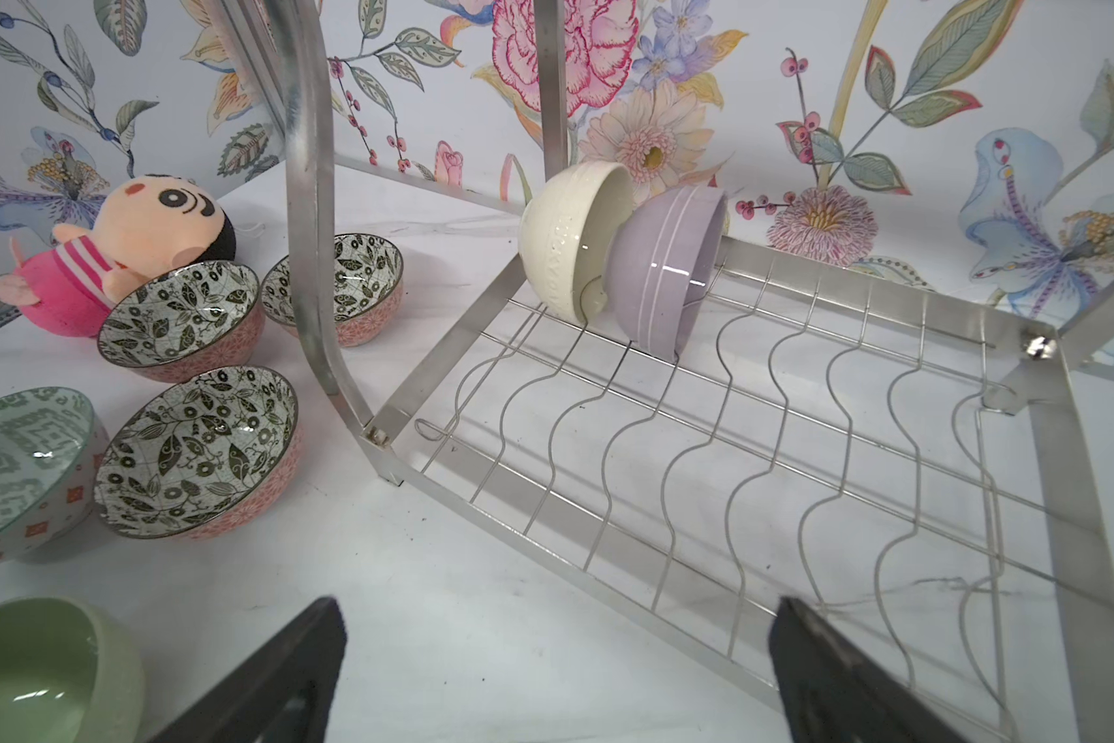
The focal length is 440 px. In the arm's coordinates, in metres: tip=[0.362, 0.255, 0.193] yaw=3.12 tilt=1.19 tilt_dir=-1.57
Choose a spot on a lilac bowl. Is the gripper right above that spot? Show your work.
Lilac bowl: pixel (668, 271)
Where the gripper would land: (562, 718)
Gap right in the image ≈ 0.070 m
Gap up in the image ≈ 0.189 m
Image right, in the arm's axes = (cos(yaw), sin(yaw)) = (cos(3.12), sin(3.12)) = (-1.000, 0.022)
Image up, in the arm's axes = (-sin(yaw), cos(yaw)) = (-0.022, -1.000)
Move = gap right * image right + gap up * image up = 0.070 * (-1.000, 0.022) + 0.189 * (-0.022, -1.000) = (-0.074, -0.187) m
Target = tip + move = (0.362, 0.255) + (-0.074, -0.187) = (0.288, 0.068) m
Length of the move = sqrt((-0.074)^2 + (-0.187)^2) = 0.201 m
Lined up (within 0.02 m)? 0.201 >= 0.02, so no
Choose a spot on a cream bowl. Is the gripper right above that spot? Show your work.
Cream bowl: pixel (570, 237)
Where the gripper would land: (562, 718)
Gap right in the image ≈ 0.012 m
Gap up in the image ≈ 0.224 m
Image right, in the arm's axes = (cos(yaw), sin(yaw)) = (cos(3.12), sin(3.12)) = (-1.000, 0.022)
Image up, in the arm's axes = (-sin(yaw), cos(yaw)) = (-0.022, -1.000)
Move = gap right * image right + gap up * image up = 0.012 * (-1.000, 0.022) + 0.224 * (-0.022, -1.000) = (-0.017, -0.224) m
Target = tip + move = (0.362, 0.255) + (-0.017, -0.224) = (0.345, 0.031) m
Length of the move = sqrt((-0.017)^2 + (-0.224)^2) = 0.225 m
Lined up (within 0.02 m)? 0.225 >= 0.02, so no
